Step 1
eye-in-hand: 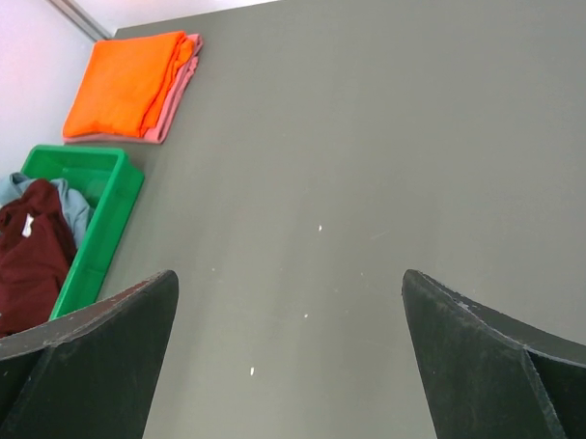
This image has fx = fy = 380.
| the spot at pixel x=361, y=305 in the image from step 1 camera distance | 0.412 m. |
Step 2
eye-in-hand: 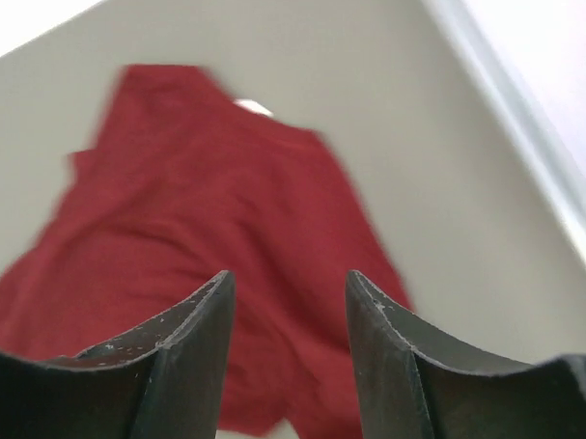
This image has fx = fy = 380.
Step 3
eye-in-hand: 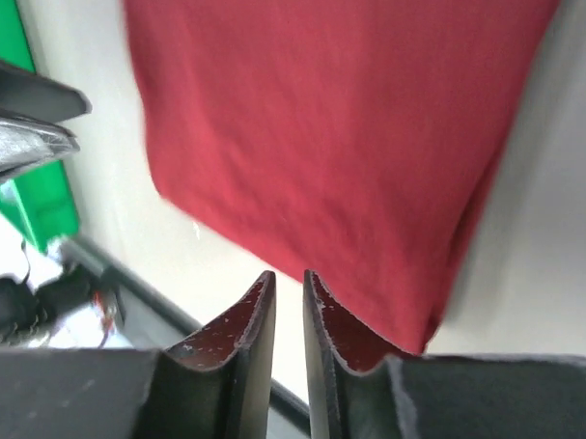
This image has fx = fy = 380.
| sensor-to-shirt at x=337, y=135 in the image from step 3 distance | 0.187 m. |
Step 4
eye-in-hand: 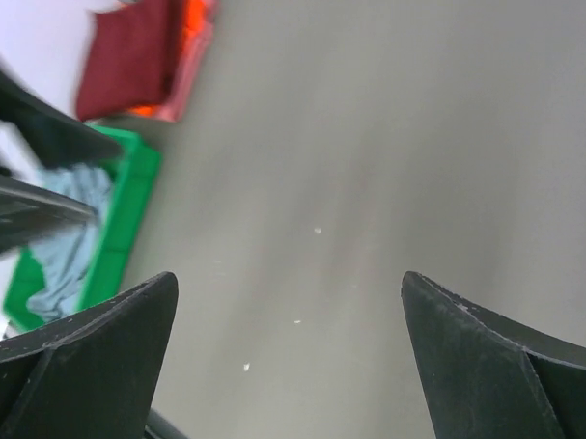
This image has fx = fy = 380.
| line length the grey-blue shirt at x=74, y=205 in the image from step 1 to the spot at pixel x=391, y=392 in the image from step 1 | 0.540 m. |
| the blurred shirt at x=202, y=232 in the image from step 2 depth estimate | 0.379 m. |
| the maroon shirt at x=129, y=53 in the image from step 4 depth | 0.653 m. |
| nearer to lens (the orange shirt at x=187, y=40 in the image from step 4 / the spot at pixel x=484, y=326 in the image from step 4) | The spot at pixel x=484, y=326 in the image from step 4. |
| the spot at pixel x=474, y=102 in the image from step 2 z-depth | 0.367 m. |
